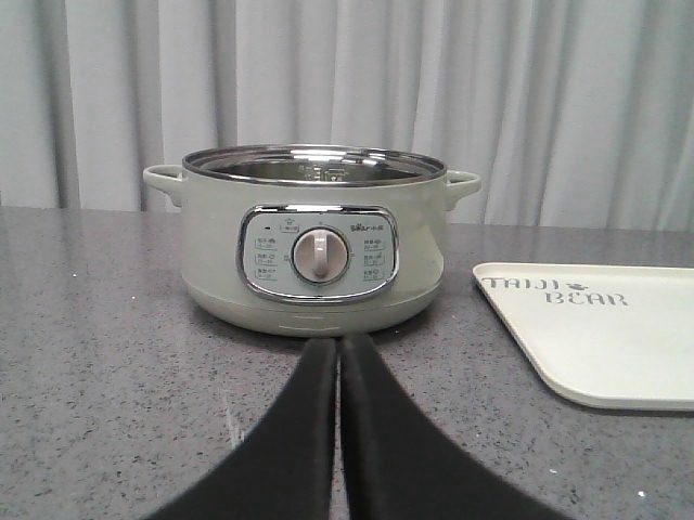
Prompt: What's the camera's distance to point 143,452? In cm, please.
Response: 30.7 cm.

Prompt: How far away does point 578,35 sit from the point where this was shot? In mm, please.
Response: It's about 769 mm away.

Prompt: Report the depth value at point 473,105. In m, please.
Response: Looks like 0.811 m.

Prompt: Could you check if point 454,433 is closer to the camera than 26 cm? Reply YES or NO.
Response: NO

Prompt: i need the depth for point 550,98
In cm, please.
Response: Maybe 80.2 cm.

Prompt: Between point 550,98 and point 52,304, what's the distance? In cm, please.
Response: It comes to 70.6 cm.

